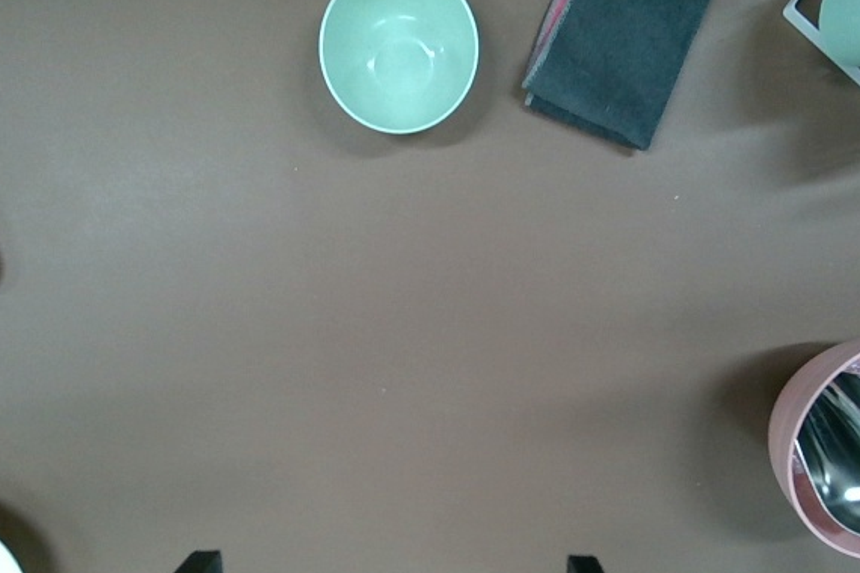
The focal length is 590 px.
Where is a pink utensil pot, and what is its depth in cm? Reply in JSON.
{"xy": [797, 447], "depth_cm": 50.8}
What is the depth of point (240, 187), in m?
0.51
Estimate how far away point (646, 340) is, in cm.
54.1
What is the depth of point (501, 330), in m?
0.54
